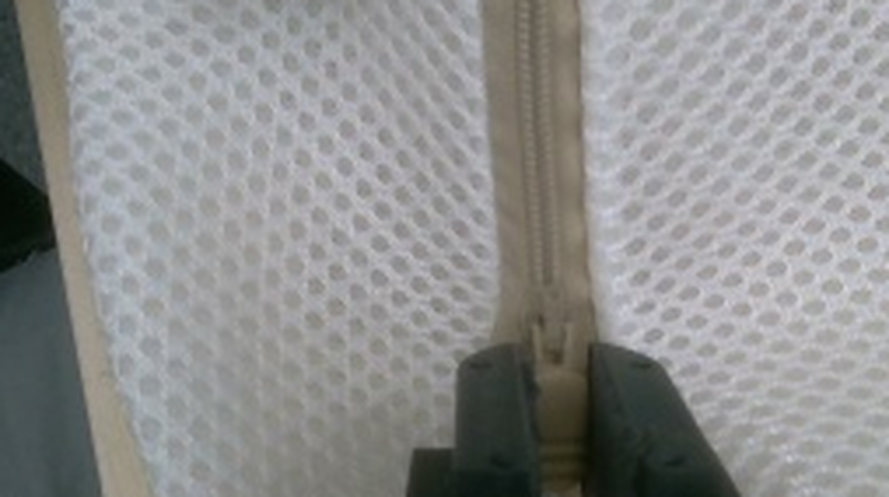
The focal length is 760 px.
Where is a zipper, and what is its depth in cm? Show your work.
Pixel: (530, 8)
Opposite edges: (501, 212), (582, 210)
Size in pixels = sqrt((582 - 501)^2 + (212 - 210)^2) = 81 px
Physical size ≈ 1.1 cm
Depth = focal length * physical size / size in pixels = 760 * 1.1 / 81 = 10.3 cm
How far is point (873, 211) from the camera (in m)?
0.101
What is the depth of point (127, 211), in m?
0.101
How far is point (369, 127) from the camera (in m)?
0.105
